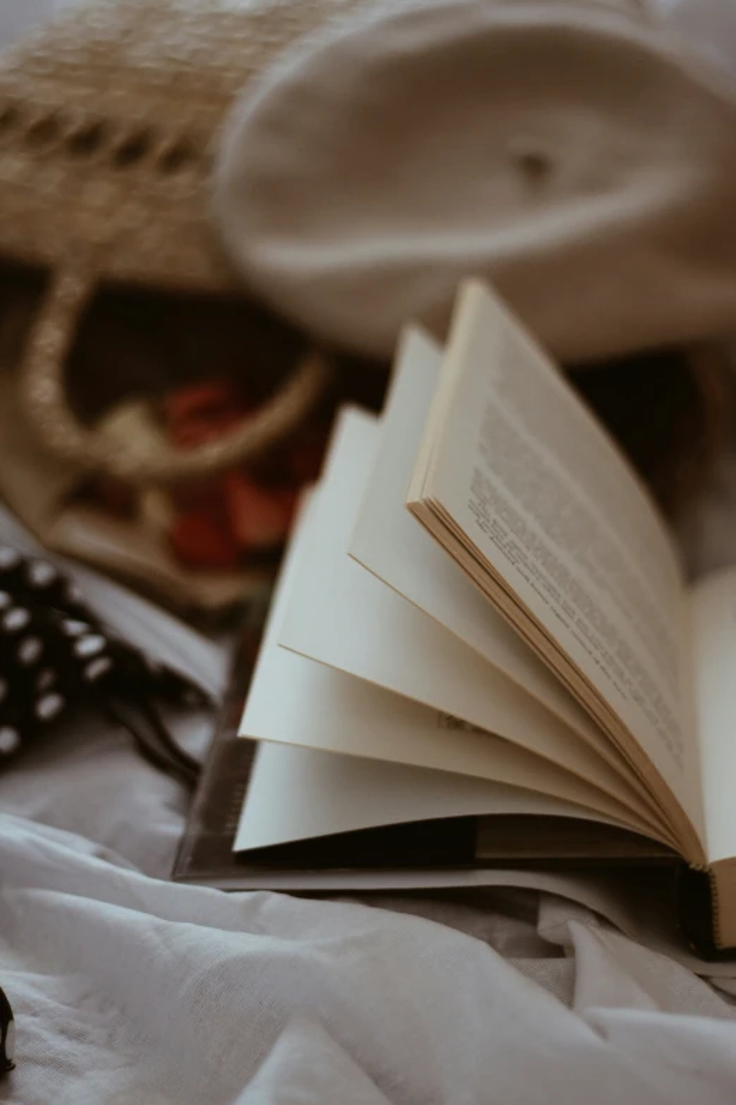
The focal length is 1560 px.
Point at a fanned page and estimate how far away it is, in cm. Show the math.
Location: (564, 545)
Edges: (458, 304), (700, 858)
Size in the image = √((700 - 458)² + (858 - 304)²) = 605 px
Actual size ≈ 19.0 cm
Depth = focal length × actual size / size in the image = 1560 × 19.0 / 605 = 49.0 cm
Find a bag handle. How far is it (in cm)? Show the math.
Location: (138, 453)
Edges: (26, 357), (271, 445)
Size in the image = √((271 - 26)² + (445 - 357)²) = 260 px
Actual size ≈ 10.6 cm
Depth = focal length × actual size / size in the image = 1560 × 10.6 / 260 = 63.6 cm
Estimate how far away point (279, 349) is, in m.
0.696
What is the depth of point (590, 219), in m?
0.599
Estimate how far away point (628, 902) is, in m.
0.487
